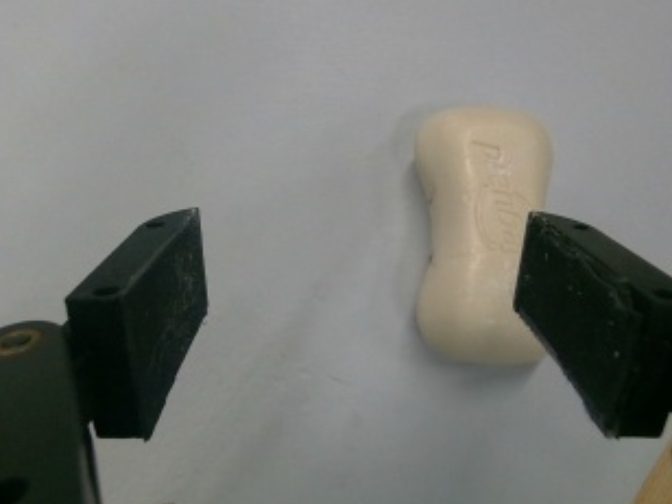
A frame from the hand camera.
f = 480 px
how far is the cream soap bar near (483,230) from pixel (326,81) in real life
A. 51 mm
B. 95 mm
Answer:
B
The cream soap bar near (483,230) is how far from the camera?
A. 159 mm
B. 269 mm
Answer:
A
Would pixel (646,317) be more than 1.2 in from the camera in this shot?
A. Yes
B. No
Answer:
A
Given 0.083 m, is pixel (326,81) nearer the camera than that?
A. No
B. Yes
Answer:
A
